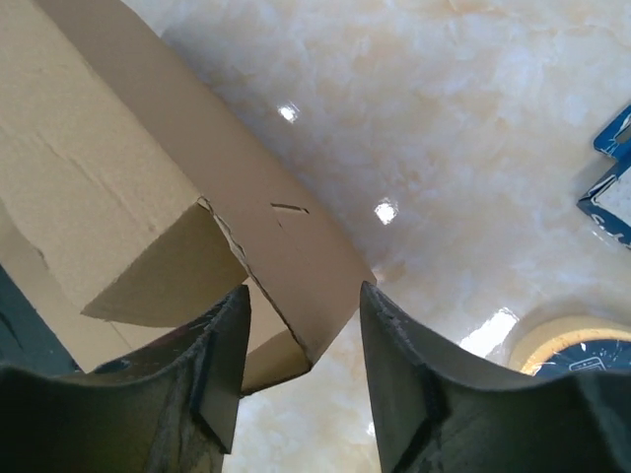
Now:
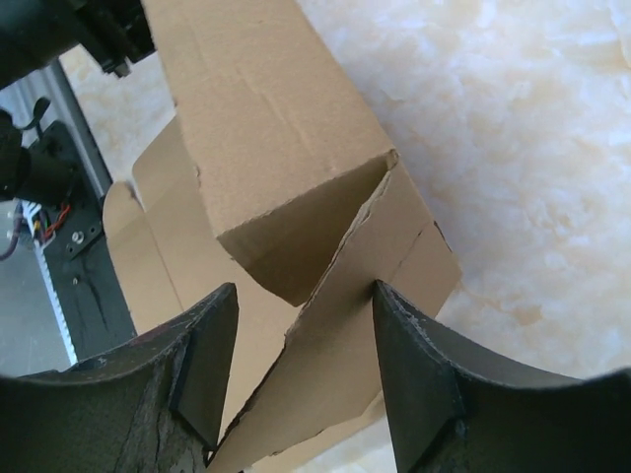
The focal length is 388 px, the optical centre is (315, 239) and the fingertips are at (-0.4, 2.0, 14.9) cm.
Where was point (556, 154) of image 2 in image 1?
[400, 111]
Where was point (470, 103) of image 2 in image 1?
[317, 69]
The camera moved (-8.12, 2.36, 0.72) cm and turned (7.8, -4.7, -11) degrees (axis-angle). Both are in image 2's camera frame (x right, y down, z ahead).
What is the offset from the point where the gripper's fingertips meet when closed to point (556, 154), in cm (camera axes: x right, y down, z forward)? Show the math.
In image 1: (400, 111)
Lens distortion: small
Corrected for the turn = (400, 111) rotated by (-7.8, 4.7, 11) degrees = (448, 186)
Shift in x = 448 - 556 = -108 px
Pixels from centre = 448 - 315 = 133 px
Depth = (focal length * move right - pixels from centre * move ahead) / shift = (388 * (-8.12) - 133 * 0.72) / (-108) = (-3150.56 - 95.76) / (-108) = -3246.32 / (-108) = 30.1 cm
Right of the camera ≈ 19.0 cm
Down from the camera ≈ -6.7 cm
Offset = (right, down, depth) - fingertips = (19.0, -6.7, 30.1) - (-0.4, 2.0, 14.9) = (19.4, -8.7, 15.2) cm
Would the fingertips close on that exact spot? no
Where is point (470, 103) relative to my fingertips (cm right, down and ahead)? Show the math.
In image 1: (317, 69)
Lens distortion: small
Corrected for the turn = (317, 69) rotated by (-7.8, 4.7, 11) degrees = (374, 134)
Shift in x = 374 - 470 = -96 px
Pixels from centre = 374 - 315 = 59 px
Depth = (focal length * move right - pixels from centre * move ahead) / shift = (388 * (-8.12) - 59 * 0.72) / (-96) = (-3150.56 - 42.48) / (-96) = -3193.04 / (-96) = 33.3 cm
Right of the camera ≈ 13.4 cm
Down from the camera ≈ -11.8 cm
Offset = (right, down, depth) - fingertips = (13.4, -11.8, 33.3) - (-0.4, 2.0, 14.9) = (13.8, -13.8, 18.4) cm
Would the fingertips close on that exact spot? no
